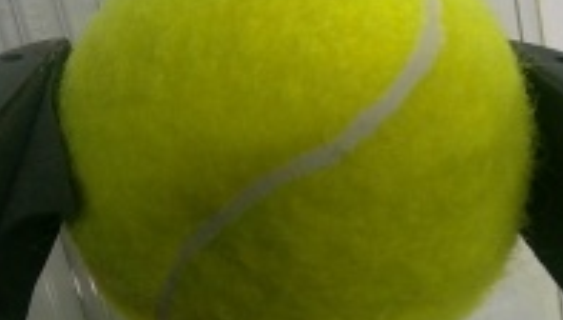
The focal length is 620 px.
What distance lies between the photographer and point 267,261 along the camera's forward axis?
66 mm

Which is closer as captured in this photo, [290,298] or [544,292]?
[290,298]

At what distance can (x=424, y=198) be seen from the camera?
0.219 ft

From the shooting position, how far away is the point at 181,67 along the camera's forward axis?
6.4 cm

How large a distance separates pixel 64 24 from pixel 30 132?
7.5cm

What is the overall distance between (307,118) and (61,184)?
36mm

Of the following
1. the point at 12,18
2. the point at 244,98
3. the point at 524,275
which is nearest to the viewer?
the point at 244,98

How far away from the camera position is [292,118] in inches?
2.44

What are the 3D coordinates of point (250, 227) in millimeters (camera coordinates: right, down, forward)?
(-3, 7, 65)

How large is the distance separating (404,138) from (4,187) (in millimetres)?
49

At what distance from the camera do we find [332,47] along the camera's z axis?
2.44 inches

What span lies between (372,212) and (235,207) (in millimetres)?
14

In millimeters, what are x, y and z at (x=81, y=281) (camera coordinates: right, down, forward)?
(-53, 32, 164)

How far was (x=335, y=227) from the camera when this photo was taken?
65mm

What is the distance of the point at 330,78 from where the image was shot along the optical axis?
0.062 m

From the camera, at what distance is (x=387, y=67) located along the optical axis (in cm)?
6.3

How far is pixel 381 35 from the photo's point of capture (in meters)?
0.064

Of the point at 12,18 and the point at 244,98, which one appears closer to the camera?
the point at 244,98

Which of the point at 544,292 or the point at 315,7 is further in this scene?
the point at 544,292

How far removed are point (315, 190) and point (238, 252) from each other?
0.011 m

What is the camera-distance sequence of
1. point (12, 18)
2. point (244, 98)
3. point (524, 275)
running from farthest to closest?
point (524, 275), point (12, 18), point (244, 98)

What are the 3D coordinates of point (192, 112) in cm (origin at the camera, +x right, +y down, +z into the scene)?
(-0.9, -0.5, 6.3)
